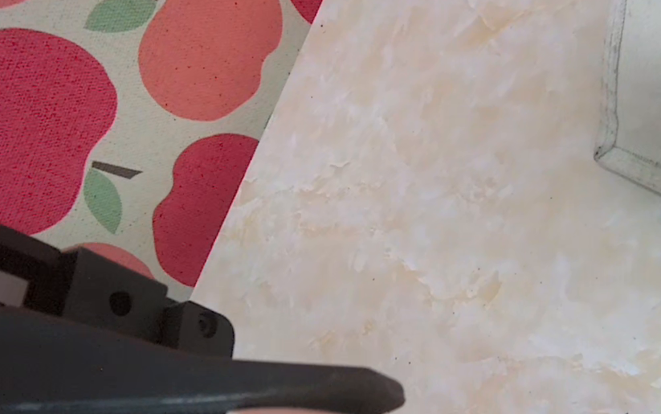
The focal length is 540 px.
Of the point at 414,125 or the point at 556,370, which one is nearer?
the point at 556,370

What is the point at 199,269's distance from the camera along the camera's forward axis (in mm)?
722

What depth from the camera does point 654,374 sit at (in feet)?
0.817

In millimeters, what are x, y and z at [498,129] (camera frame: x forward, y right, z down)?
(388, 125, -54)

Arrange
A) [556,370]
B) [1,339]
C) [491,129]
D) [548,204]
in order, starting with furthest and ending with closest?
[491,129], [548,204], [556,370], [1,339]

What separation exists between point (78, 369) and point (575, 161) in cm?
30.5

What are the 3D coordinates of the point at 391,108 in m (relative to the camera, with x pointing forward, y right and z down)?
(0.492, 0.059, -0.082)

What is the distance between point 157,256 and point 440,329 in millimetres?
423

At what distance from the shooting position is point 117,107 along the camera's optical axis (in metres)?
0.634

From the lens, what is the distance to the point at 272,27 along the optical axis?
2.284 ft

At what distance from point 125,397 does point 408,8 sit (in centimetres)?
48.0

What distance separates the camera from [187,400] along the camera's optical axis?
0.100 m

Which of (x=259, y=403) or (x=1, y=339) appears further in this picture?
(x=1, y=339)

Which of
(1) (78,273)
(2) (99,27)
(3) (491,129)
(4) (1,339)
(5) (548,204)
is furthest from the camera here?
(2) (99,27)

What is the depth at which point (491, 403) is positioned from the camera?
12.48 inches

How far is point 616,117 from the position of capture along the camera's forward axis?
284 mm

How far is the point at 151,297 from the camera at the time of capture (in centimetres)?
16.6

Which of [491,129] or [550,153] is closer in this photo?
[550,153]

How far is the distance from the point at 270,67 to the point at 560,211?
18.21 inches

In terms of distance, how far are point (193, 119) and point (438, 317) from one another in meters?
0.409

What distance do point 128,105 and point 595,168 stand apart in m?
0.493

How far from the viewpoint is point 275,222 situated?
0.570 m

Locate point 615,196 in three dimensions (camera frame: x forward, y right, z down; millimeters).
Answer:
(299, 172, -7)
